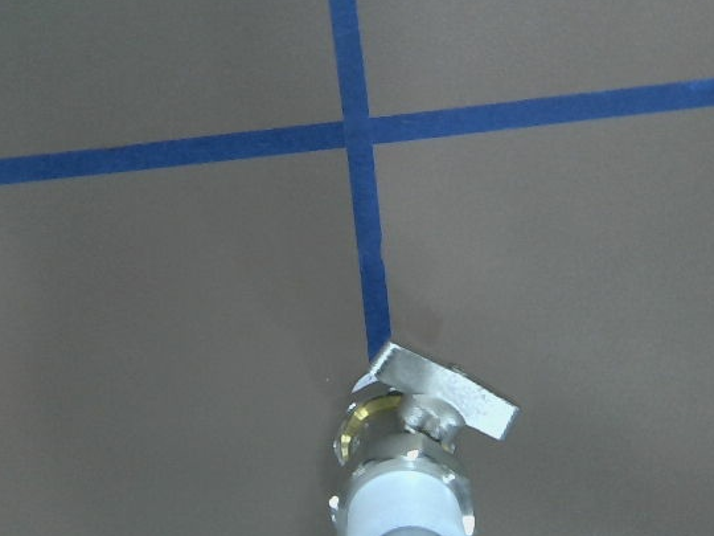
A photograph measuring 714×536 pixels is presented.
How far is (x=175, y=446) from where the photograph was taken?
0.831 feet

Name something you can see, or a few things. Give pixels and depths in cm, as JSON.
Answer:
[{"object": "tape crossing", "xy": [355, 133], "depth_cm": 22.8}, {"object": "PPR valve", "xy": [410, 459], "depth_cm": 18.6}]

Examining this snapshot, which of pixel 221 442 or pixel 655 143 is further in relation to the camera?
pixel 221 442

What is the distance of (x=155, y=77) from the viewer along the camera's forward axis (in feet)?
0.75

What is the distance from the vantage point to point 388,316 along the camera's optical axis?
0.24 meters

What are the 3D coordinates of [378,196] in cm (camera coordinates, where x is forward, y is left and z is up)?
(23.2, -0.8, 2.7)

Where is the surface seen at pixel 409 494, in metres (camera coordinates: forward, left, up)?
(0.173, -0.015, -0.064)

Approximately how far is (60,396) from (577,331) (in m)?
0.21

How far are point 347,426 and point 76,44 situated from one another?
0.579 feet

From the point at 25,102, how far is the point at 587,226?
0.22 m

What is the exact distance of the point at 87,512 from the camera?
0.26 m

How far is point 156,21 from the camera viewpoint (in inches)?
8.85

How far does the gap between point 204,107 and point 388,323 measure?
10.8 cm

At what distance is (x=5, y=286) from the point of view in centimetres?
24.5

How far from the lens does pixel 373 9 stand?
0.723ft

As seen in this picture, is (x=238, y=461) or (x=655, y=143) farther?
(x=238, y=461)

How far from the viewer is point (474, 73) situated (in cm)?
22.3
